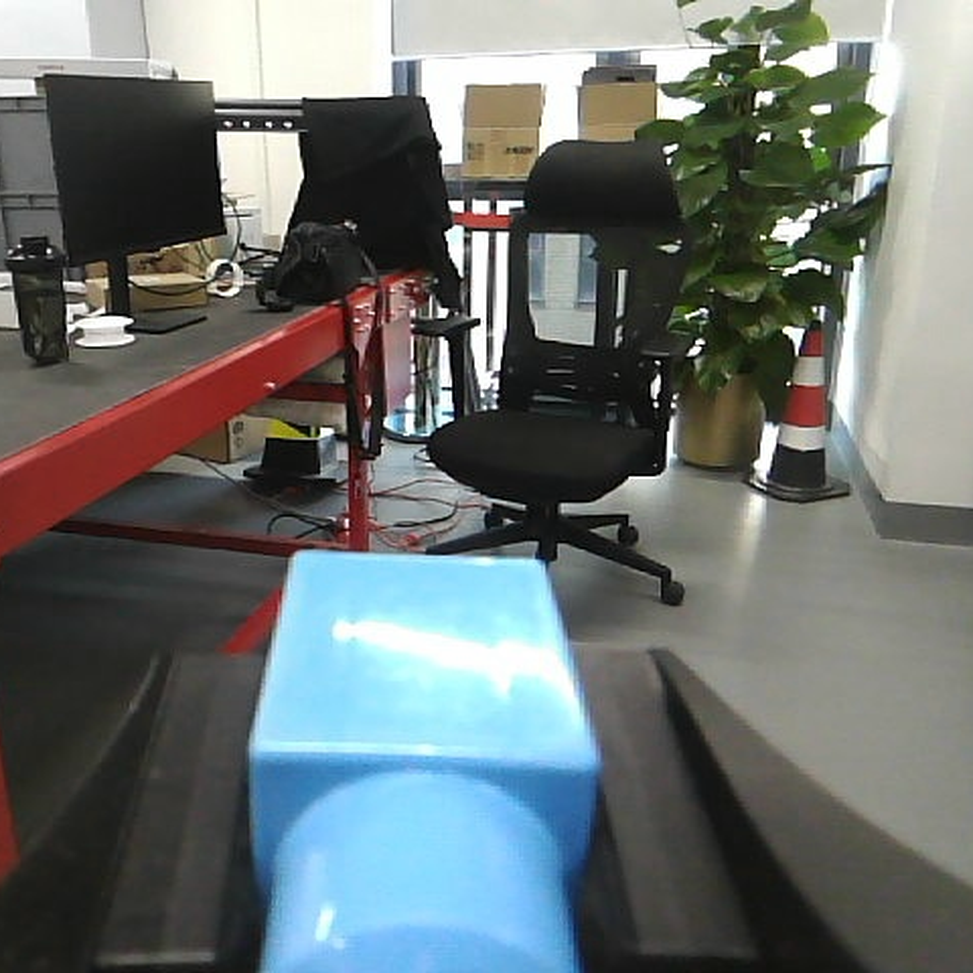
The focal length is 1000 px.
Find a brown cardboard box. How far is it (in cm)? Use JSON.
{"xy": [501, 112], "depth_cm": 319.2}
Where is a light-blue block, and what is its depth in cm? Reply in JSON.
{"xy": [424, 755], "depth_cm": 7.9}
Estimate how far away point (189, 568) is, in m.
2.61
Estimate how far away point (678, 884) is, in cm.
7.8
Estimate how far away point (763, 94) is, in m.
3.01
